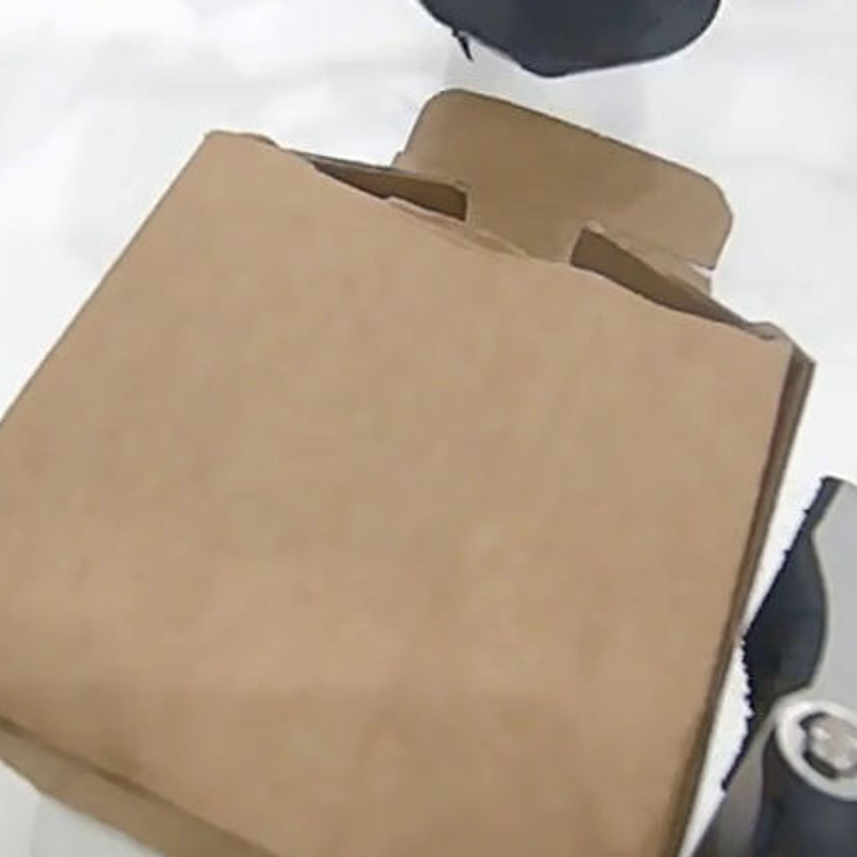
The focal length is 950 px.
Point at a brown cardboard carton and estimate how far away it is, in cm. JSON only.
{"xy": [354, 555], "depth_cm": 9.7}
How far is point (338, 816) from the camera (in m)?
0.08
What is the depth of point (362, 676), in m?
0.09
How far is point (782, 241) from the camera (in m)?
0.23
